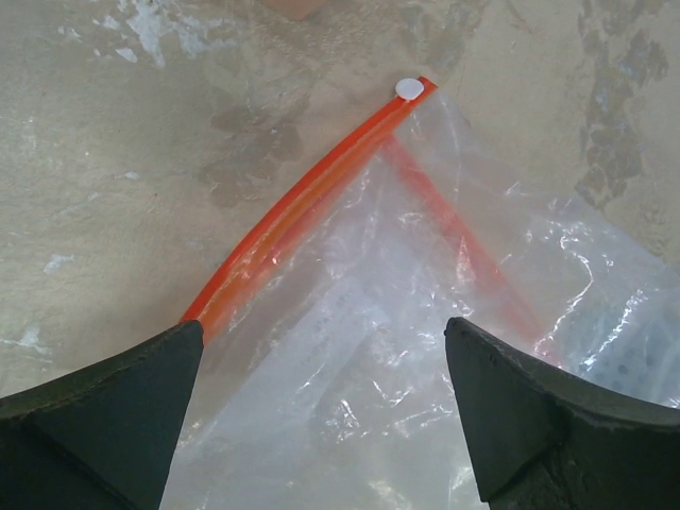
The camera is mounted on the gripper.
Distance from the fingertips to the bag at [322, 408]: 140 mm.
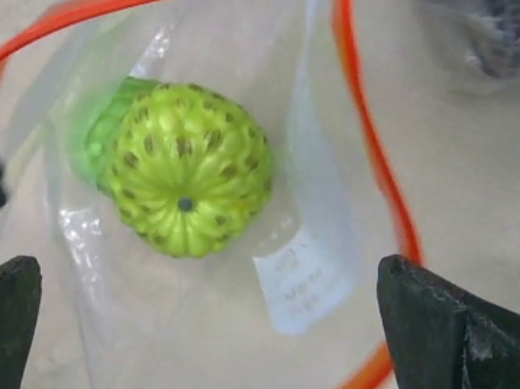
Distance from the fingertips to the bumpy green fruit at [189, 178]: 92 mm.
